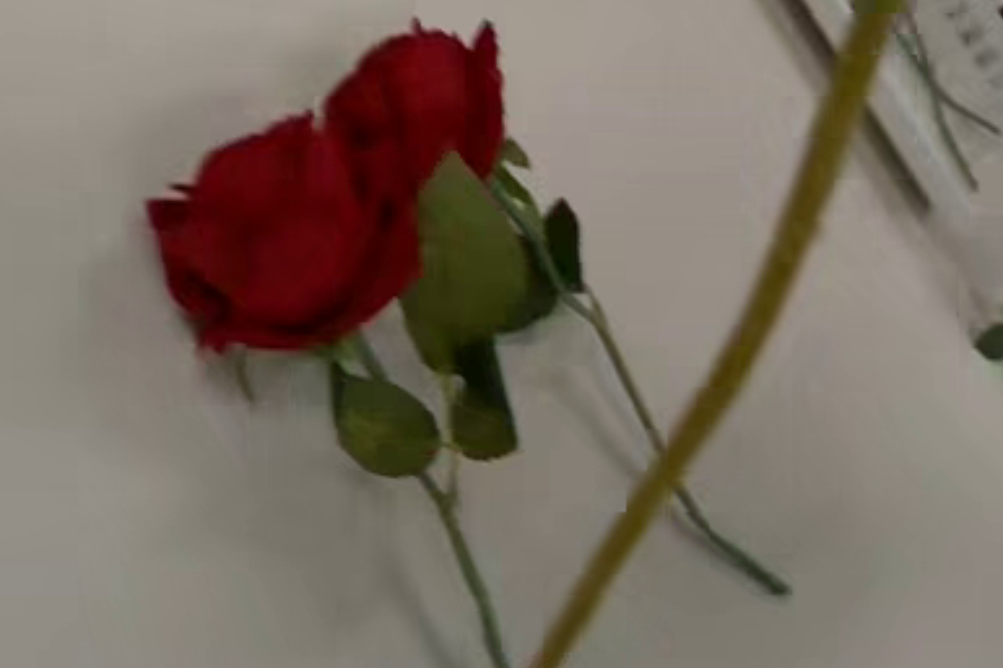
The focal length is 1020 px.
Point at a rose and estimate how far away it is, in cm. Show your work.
Location: (284, 237)
Opposite edges: (181, 304), (372, 184)
Apparent size = √((372 - 181)² + (304 - 184)²) = 226 px
True size ≈ 7.4 cm
Depth = focal length · true size / apparent size = 1020 · 7.4 / 226 = 33.4 cm
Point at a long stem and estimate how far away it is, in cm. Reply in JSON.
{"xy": [739, 560], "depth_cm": 47.2}
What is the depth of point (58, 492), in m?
0.30
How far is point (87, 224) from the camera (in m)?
0.34
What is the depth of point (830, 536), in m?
0.53
